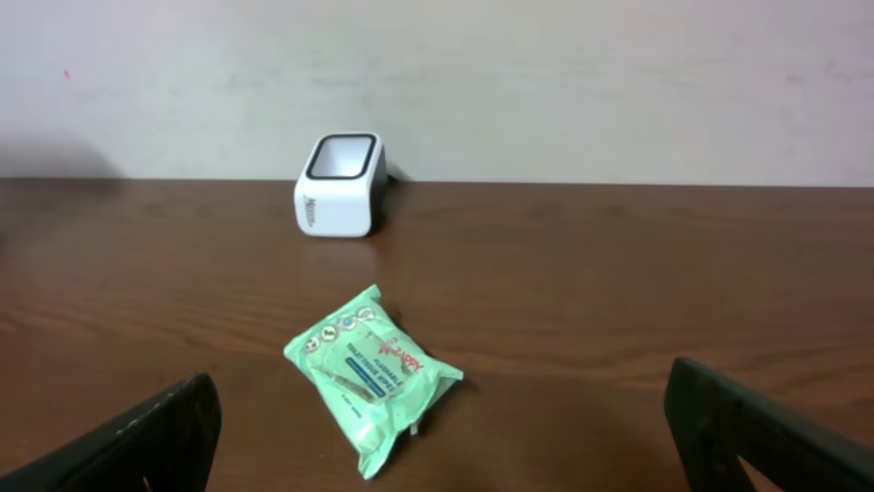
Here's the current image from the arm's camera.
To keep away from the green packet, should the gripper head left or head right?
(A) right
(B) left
A

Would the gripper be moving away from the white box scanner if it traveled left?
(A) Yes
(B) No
B

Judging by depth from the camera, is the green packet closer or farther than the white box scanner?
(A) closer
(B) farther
A

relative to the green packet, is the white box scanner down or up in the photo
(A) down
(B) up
B

